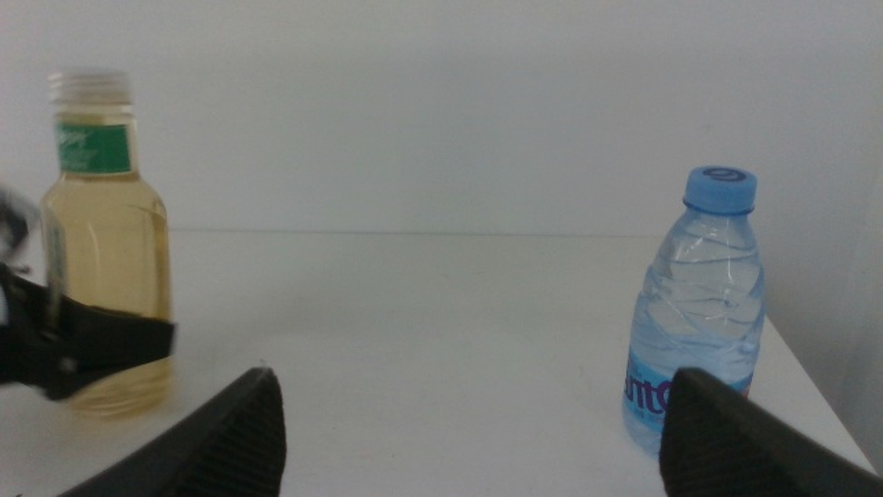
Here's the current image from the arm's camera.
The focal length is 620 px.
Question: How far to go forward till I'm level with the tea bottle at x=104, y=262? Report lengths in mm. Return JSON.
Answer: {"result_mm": 220}

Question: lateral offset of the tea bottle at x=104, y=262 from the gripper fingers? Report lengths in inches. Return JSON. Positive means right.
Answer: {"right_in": -7.6}

